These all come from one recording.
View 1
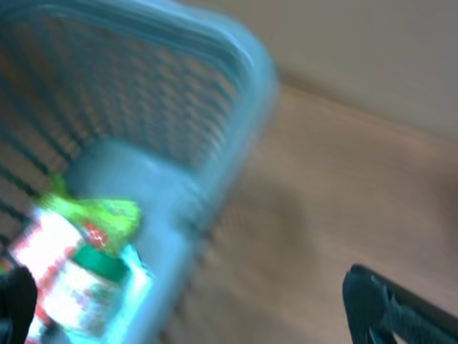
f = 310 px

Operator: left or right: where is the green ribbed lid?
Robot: Left
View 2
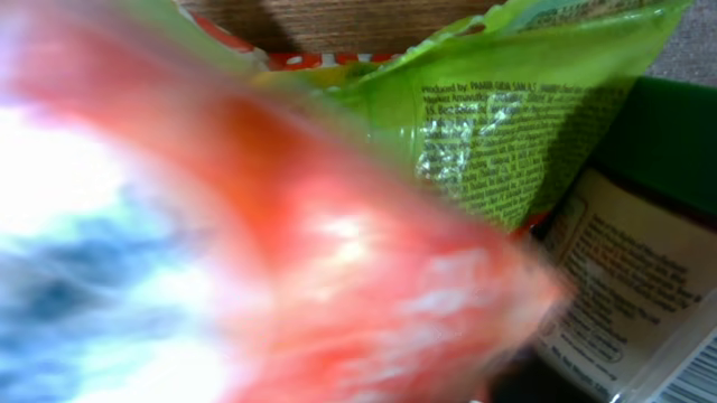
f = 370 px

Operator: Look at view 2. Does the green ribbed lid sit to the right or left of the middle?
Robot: Right
